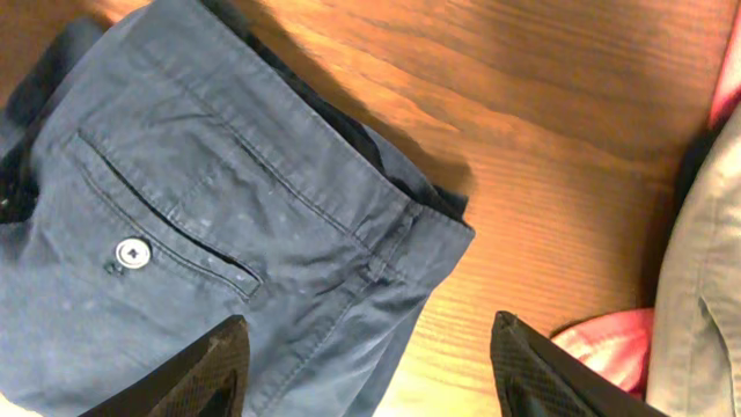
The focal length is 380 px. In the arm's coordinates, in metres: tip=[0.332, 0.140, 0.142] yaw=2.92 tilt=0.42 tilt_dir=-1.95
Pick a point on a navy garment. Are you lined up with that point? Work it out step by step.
Navy garment: at (178, 151)
Spot straight below the gripper: (352, 258)
Offset right in the picture ≈ -0.103 m
Offset up in the picture ≈ 0.065 m
Picture right, in the arm's axes = (cos(yaw), sin(yaw)) = (cos(2.92), sin(2.92)) = (-0.976, 0.220)
Picture up, in the arm's axes = (-sin(yaw), cos(yaw)) = (-0.220, -0.976)
Move = offset right · picture right + offset up · picture up = -0.103 · (-0.976, 0.220) + 0.065 · (-0.220, -0.976) = (0.086, -0.086) m
Target = tip + move = (0.332, 0.140) + (0.086, -0.086) = (0.418, 0.054) m
Distance to move = √(0.086² + (-0.086)²) = 0.122 m
Lined up (within 0.02 m)? 0.122 ≥ 0.02, so no
